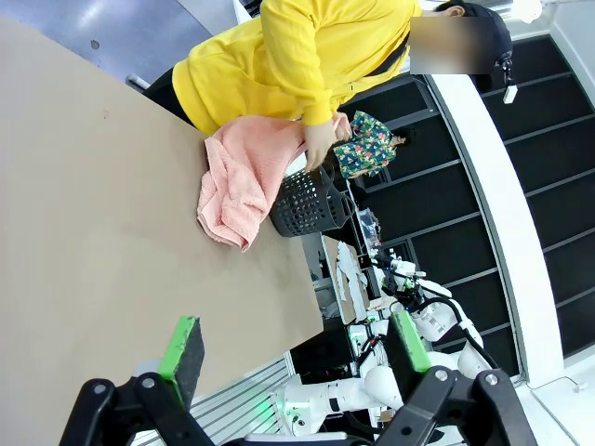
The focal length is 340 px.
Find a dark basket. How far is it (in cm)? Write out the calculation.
Pixel: (309, 206)
Edge pixels: (304, 171), (316, 232)
Span in pixels = √((316 − 304)² + (232 − 171)²) = 62 px
Actual span ≈ 20.2 cm
Distance from the camera = focal length × actual span ÷ span in pixels = 340 × 20.2 ÷ 62 = 110.8 cm
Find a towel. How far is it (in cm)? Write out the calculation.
Pixel: (251, 152)
Edge pixels: (206, 152), (277, 192)
Span in pixels = √((277 − 206)² + (192 − 152)²) = 81 px
Actual span ≈ 20.0 cm
Distance from the camera = focal length × actual span ÷ span in pixels = 340 × 20.0 ÷ 81 = 84.0 cm
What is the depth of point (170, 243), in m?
0.583
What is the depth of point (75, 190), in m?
0.406
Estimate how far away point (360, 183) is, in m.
4.896
